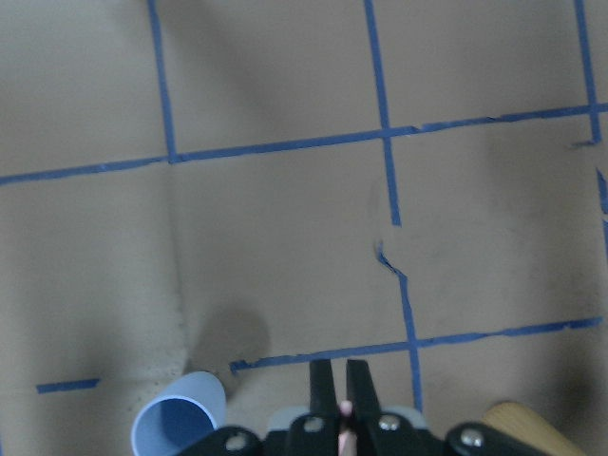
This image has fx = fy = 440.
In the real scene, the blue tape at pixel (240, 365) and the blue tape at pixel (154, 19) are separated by 40.0 cm, point to point.
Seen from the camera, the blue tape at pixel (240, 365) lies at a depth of 49.6 cm.
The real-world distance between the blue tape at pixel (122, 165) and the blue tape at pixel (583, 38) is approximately 53.7 cm.
